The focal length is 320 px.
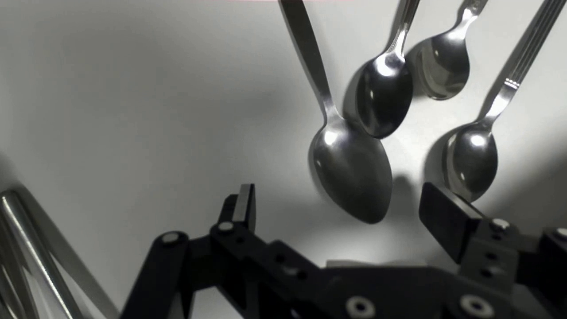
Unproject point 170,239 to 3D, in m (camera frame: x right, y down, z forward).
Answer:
(-0.037, 0.025, 0.105)

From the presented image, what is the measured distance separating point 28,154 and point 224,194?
12.3cm

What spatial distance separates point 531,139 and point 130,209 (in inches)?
9.05

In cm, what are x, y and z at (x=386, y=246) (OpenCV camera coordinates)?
(5.9, 4.9, 18.7)

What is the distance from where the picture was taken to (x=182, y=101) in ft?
0.61

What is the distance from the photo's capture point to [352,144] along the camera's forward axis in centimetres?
17.3

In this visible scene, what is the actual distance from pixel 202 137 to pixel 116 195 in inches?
2.52

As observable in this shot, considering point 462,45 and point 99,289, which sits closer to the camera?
point 462,45

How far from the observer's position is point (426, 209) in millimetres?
156

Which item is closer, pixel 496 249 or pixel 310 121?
pixel 496 249

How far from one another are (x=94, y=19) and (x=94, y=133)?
0.07 meters

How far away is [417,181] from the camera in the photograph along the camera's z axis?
18.2 centimetres

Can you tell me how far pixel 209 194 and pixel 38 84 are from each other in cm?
12.0

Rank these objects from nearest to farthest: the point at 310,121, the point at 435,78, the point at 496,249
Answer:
the point at 496,249, the point at 435,78, the point at 310,121

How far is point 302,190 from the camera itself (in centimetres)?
18.7

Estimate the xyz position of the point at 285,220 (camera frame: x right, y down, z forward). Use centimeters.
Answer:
(0.1, 3.5, 18.9)

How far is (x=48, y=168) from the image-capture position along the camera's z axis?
7.76 inches

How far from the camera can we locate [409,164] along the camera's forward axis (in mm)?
181

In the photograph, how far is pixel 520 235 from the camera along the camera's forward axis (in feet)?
0.36

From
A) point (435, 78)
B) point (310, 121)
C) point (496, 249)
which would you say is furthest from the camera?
point (310, 121)

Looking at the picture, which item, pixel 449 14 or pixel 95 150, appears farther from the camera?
pixel 95 150

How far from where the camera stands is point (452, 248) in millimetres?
133

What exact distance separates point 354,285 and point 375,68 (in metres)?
0.12
